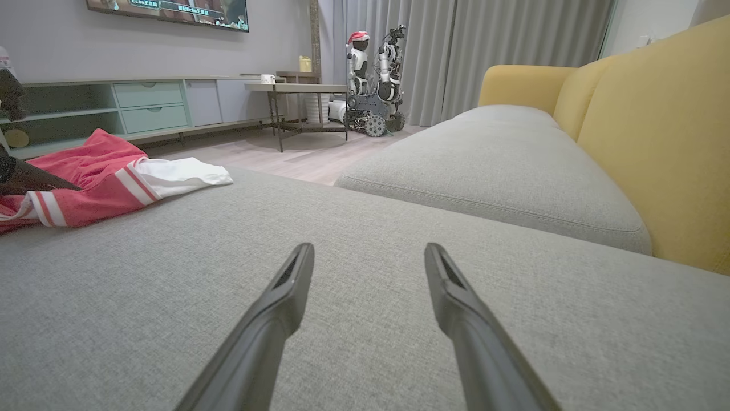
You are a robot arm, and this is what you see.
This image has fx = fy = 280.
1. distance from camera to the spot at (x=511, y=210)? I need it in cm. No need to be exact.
44 cm
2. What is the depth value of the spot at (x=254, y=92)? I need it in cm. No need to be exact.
237 cm
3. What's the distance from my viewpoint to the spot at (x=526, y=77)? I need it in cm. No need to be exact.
220 cm
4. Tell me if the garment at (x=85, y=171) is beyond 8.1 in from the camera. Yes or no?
Yes
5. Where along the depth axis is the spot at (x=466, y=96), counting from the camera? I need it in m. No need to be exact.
3.20 m
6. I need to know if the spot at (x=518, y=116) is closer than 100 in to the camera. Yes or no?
Yes
